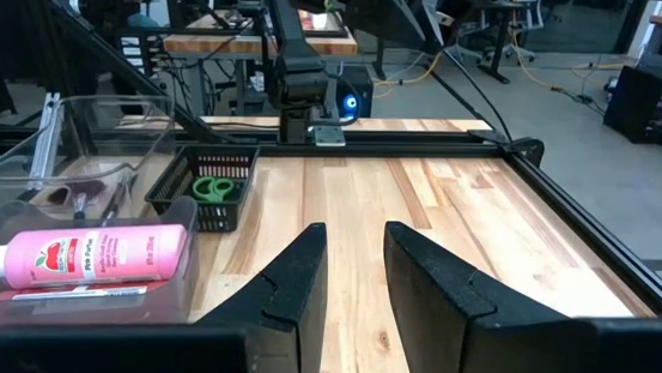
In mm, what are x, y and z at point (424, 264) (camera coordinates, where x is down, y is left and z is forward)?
(15, -18, 78)

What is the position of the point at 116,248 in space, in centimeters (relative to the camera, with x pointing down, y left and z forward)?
(5.2, 18.1, 32.6)

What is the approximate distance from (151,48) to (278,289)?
1844 millimetres

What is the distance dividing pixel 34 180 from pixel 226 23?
1531 millimetres

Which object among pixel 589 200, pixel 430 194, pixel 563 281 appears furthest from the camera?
pixel 589 200

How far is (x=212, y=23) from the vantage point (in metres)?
1.809

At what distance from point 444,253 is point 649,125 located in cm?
369.0

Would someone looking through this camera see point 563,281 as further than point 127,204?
No

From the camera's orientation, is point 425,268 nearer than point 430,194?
Yes

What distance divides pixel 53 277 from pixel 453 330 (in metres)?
0.356

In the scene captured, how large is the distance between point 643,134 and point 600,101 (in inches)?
34.79

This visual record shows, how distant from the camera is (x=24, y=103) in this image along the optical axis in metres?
2.976

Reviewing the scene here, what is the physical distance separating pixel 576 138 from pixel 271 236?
10.657ft

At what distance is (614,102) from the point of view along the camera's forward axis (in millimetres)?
3162

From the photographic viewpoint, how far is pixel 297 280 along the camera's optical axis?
7.4 centimetres

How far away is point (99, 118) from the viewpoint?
614 millimetres

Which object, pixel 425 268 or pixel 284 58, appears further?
pixel 284 58

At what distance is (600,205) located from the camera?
2.189 meters

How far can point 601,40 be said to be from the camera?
4660mm

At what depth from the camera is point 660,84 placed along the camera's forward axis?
277.3 centimetres

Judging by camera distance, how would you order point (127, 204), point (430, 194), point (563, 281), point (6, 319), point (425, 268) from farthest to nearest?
point (430, 194)
point (127, 204)
point (563, 281)
point (6, 319)
point (425, 268)

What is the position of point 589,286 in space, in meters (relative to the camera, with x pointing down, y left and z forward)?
(0.107, -0.279, 0.423)

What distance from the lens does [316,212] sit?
0.527 meters
